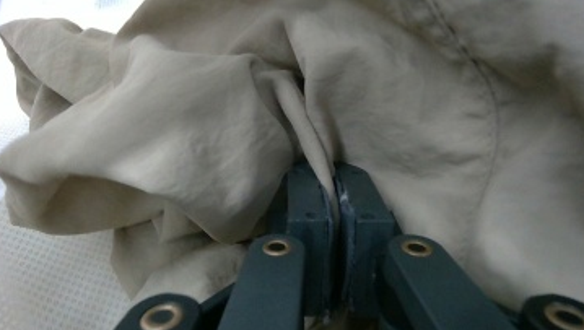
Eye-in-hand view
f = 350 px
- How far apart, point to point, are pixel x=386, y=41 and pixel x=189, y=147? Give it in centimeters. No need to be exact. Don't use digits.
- five centimetres
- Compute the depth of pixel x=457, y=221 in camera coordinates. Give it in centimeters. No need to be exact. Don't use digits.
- nine centimetres
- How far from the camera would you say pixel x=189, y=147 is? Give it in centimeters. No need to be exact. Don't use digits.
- eight centimetres
